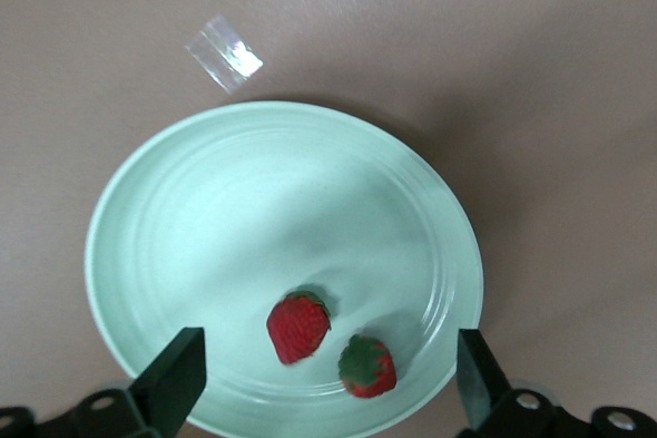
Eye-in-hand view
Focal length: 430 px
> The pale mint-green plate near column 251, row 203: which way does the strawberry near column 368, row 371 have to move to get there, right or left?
Left.
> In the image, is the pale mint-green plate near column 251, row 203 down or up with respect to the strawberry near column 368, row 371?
Up.
